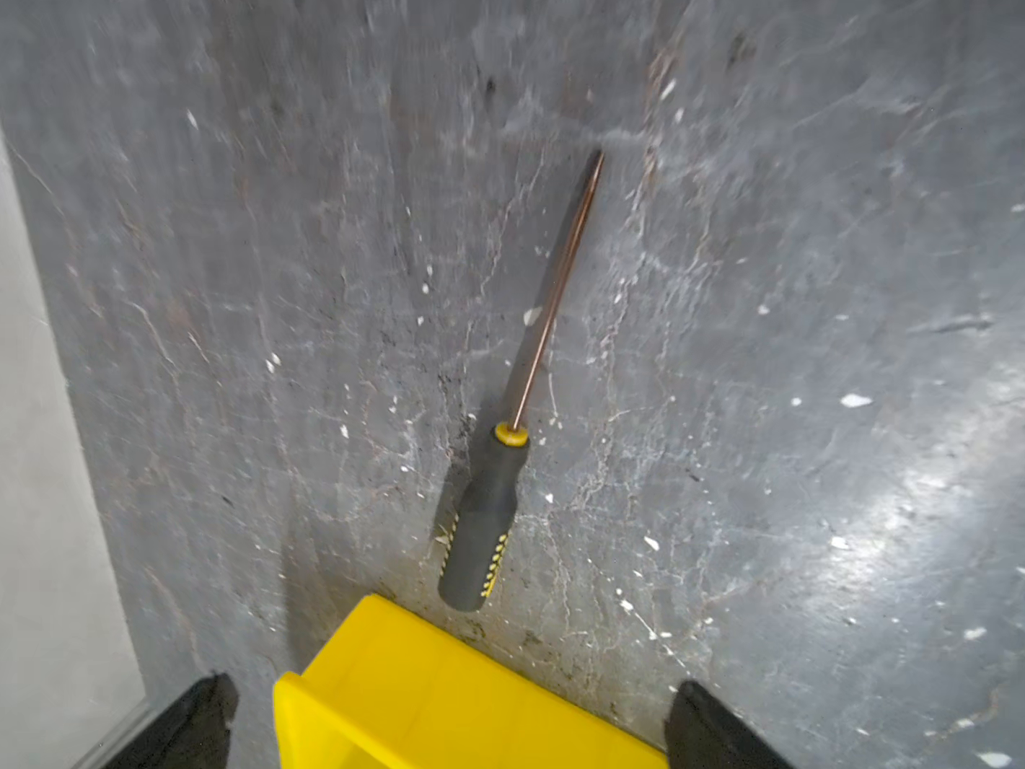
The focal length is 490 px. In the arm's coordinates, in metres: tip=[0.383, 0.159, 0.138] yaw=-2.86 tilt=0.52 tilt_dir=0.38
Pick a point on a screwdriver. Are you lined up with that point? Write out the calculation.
Screwdriver: pixel (476, 542)
Spot straight below the gripper: (604, 411)
Offset right in the picture: about -0.041 m
Offset up in the picture: about -0.058 m
Picture right, in the arm's axes = (cos(yaw), sin(yaw)) = (cos(-2.86), sin(-2.86)) = (-0.961, -0.278)
Picture up, in the arm's axes = (-sin(yaw), cos(yaw)) = (0.278, -0.961)
Move = offset right * picture right + offset up * picture up = -0.041 * (-0.961, -0.278) + (-0.058) * (0.278, -0.961) = (0.023, 0.067) m
New position = tip + move = (0.383, 0.159) + (0.023, 0.067) = (0.406, 0.226) m
Distance to move = sqrt(0.023^2 + 0.067^2) = 0.071 m
Lined up (within 0.02 m)? 0.071 >= 0.02, so no
